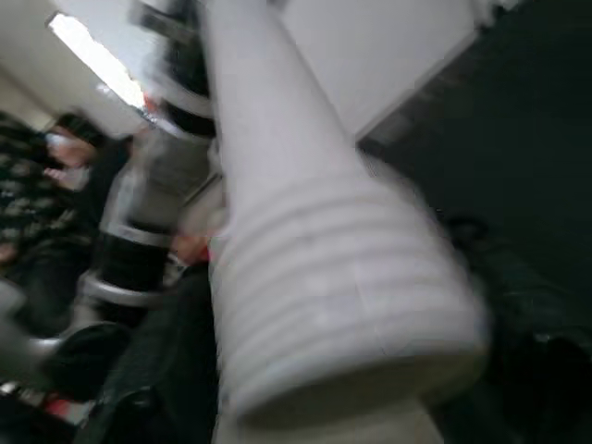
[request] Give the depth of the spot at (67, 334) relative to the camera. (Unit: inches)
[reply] 10.9in.
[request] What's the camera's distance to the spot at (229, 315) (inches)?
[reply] 2.5in.
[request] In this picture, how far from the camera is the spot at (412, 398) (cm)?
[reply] 6.7cm.
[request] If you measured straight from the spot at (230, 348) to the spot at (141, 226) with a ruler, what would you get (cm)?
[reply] 26.4cm.
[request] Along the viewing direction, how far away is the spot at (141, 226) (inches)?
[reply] 11.8in.
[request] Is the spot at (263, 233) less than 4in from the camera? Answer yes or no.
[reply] Yes.
